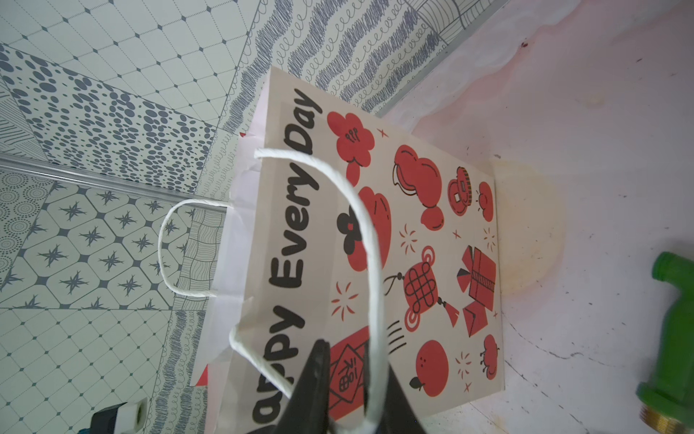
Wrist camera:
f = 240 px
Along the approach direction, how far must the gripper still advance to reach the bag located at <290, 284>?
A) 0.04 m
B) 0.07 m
A
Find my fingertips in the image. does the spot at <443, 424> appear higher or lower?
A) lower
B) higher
A
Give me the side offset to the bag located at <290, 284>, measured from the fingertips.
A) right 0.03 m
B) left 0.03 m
B
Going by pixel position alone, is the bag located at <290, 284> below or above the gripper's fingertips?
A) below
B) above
B
